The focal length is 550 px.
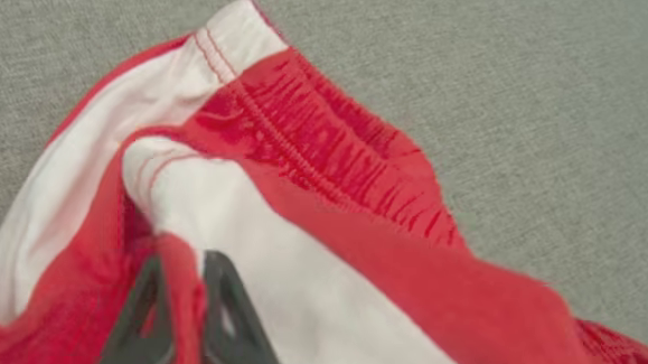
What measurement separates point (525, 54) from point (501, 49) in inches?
0.46

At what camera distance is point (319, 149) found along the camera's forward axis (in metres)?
0.145

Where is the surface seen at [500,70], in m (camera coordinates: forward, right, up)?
(0.242, 0.066, 0.043)

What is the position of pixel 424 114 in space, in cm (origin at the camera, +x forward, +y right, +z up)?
(21.0, 3.3, 2.3)

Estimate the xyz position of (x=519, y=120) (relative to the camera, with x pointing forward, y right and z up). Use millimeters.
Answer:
(232, 70, 22)

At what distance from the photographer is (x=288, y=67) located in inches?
5.60

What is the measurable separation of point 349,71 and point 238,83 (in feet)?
0.239

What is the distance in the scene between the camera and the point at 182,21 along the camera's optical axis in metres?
0.182

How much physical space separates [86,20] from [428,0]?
13.9 centimetres

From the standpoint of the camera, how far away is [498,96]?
233 mm

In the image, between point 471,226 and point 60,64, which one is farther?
point 471,226

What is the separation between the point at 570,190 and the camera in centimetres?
22.7

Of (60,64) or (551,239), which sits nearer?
(60,64)

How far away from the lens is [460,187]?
7.90 inches

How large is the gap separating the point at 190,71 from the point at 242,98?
0.047 feet

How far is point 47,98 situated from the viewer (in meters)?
0.145

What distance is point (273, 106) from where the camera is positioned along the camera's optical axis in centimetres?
14.1

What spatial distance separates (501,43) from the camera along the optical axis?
252mm

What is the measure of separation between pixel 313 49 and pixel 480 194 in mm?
74

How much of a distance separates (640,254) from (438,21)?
114mm
